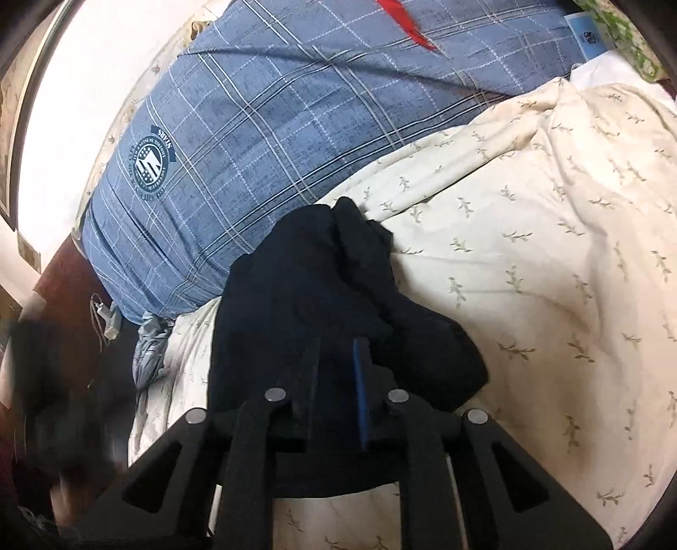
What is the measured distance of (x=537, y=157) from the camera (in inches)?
7.58

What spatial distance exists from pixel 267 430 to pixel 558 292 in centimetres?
20.5

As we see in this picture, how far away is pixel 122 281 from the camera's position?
0.59 metres

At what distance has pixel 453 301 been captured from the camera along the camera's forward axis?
20.0cm

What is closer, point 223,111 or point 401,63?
point 401,63

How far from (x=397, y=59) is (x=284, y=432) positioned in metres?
0.46

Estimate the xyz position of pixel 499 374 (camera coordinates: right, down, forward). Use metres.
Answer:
(0.114, 0.066, 0.148)

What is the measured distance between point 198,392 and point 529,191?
533 mm

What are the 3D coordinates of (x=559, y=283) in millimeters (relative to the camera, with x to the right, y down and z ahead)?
(171, 3, 145)

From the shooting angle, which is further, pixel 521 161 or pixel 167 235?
pixel 167 235

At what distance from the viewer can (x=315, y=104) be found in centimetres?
35.4

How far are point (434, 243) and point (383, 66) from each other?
0.30 m

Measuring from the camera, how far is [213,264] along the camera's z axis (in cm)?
53.4

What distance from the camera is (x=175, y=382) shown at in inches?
17.12

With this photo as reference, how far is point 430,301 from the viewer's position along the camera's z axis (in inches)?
8.44

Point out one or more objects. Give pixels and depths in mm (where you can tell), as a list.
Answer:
- grey cloth [148, 351]: 559 mm
- sheet [529, 254]: 173 mm
- big blue plaid pillow [254, 140]: 401 mm
- black garment [305, 271]

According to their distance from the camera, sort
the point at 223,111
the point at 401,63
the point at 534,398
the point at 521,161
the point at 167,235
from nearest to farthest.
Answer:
the point at 534,398 → the point at 521,161 → the point at 401,63 → the point at 223,111 → the point at 167,235

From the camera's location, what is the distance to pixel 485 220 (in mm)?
218
